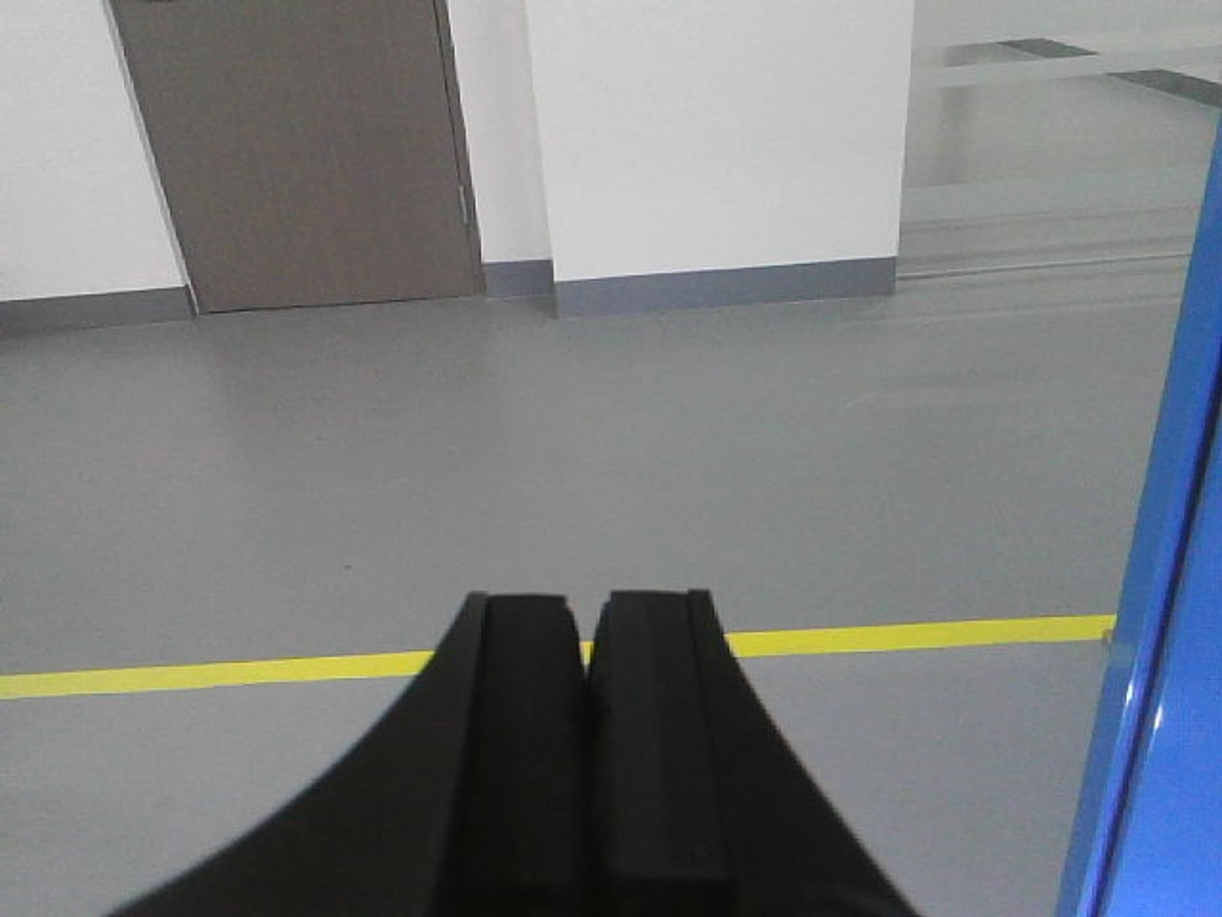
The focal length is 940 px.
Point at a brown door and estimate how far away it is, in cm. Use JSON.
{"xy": [308, 153], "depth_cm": 272.4}
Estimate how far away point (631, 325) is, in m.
2.572
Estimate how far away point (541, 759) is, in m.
0.088
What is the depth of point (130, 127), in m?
2.704
